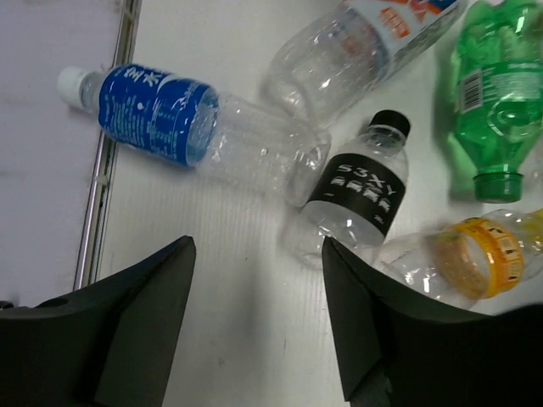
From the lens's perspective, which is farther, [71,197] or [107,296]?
[71,197]

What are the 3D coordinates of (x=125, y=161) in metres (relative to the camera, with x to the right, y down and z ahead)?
(-0.125, -0.040, 0.282)

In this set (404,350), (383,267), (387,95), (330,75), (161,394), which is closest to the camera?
(404,350)

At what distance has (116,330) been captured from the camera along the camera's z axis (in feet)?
0.250

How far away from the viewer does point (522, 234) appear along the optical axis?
22.9cm

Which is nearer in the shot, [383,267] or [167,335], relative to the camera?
[167,335]

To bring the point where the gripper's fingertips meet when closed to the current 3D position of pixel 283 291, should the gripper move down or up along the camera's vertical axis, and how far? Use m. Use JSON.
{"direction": "down", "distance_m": 0.050}

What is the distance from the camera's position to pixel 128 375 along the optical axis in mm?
83

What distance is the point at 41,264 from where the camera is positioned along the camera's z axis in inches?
10.53

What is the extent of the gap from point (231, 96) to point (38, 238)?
0.198 m

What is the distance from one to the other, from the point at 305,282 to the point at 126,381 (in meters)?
0.198

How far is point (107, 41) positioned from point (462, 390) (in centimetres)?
35.1

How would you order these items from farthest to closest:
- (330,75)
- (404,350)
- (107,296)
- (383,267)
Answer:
(383,267) → (330,75) → (107,296) → (404,350)

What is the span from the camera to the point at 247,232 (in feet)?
0.900

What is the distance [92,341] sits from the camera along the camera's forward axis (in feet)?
0.215

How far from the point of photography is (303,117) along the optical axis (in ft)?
0.879

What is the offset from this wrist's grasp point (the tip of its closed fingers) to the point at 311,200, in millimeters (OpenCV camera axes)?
(34, -22, 85)

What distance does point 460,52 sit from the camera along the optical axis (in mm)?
276

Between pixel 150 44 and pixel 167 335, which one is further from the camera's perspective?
pixel 150 44

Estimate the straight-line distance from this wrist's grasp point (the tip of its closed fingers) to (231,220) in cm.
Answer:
13.0

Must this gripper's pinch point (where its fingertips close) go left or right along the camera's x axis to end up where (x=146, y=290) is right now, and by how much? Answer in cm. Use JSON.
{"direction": "left", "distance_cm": 2.9}

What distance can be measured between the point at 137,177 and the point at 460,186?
27.4 cm

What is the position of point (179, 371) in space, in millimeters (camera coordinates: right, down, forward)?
(-73, 128, 259)

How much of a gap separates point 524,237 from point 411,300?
20.3cm

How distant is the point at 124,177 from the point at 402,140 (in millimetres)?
228

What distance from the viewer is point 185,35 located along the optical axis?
0.979ft

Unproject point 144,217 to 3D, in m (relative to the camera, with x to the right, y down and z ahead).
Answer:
(-0.106, 0.007, 0.276)
